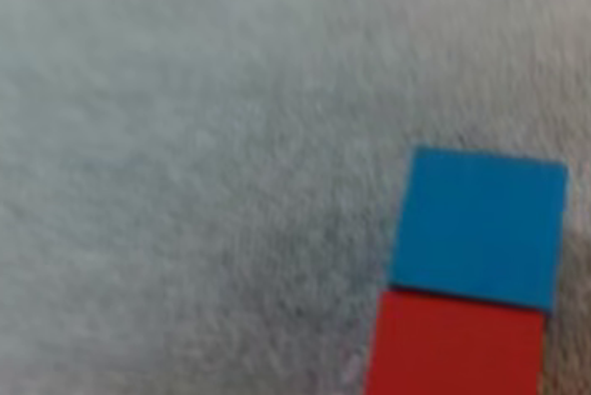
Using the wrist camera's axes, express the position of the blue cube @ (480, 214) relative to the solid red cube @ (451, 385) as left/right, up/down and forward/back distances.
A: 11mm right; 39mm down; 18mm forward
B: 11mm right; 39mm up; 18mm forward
B: 11mm right; 39mm up; 18mm forward
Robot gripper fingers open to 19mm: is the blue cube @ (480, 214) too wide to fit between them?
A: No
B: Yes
B: Yes
